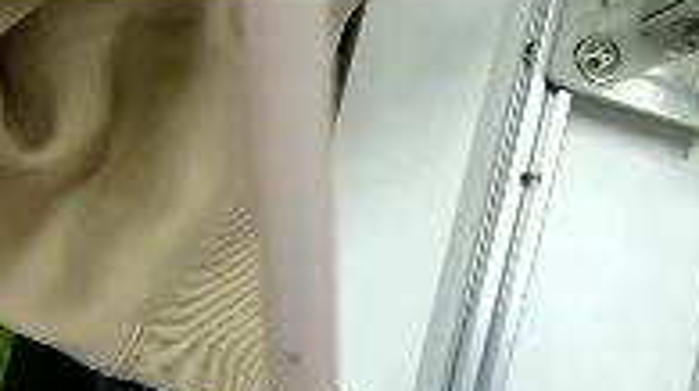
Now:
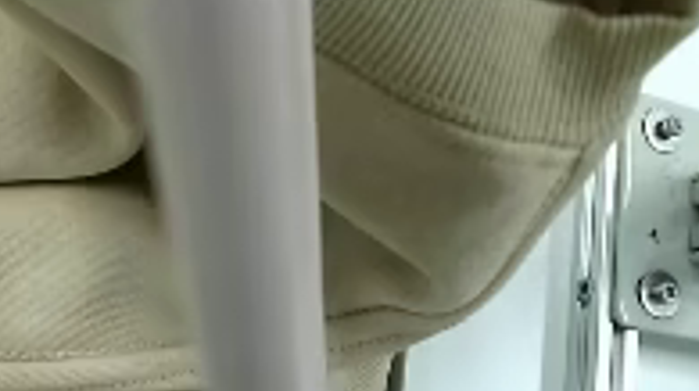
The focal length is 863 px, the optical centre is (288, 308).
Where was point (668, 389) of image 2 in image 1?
[599, 156]
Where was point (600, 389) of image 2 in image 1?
[522, 144]
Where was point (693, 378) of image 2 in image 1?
[627, 151]
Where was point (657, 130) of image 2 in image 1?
out of view
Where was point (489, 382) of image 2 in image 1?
[421, 122]
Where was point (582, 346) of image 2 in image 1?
[517, 101]
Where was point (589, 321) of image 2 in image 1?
[527, 78]
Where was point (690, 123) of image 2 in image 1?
out of view
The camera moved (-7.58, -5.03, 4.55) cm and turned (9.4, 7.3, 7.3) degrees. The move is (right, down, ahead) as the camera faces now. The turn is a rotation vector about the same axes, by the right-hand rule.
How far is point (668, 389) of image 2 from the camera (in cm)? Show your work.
Same point in image 1: (599, 156)
Lens distortion: small
With the camera's turn undone = (599, 156) rotated by (-9.4, -7.3, -7.3) degrees = (464, 272)
Disparity in x = 464 - 668 = -204 px
Pixels from centre = 464 - 288 = 176 px
Depth = (focal length · move right - pixels from centre · move ahead) / disparity = (863 · (-7.58) - 176 · 4.55) / (-204) = (-6541.54 - 800.8) / (-204) = -7342.34 / (-204) = 36.0 cm
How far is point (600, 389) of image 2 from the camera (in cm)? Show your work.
Same point in image 1: (522, 144)
Lens distortion: small
With the camera's turn undone = (522, 144) rotated by (-9.4, -7.3, -7.3) degrees = (391, 269)
Disparity in x = 391 - 600 = -209 px
Pixels from centre = 391 - 288 = 103 px
Depth = (focal length · move right - pixels from centre · move ahead) / disparity = (863 · (-7.58) - 103 · 4.55) / (-209) = (-6541.54 - 468.65) / (-209) = -7010.19 / (-209) = 33.5 cm
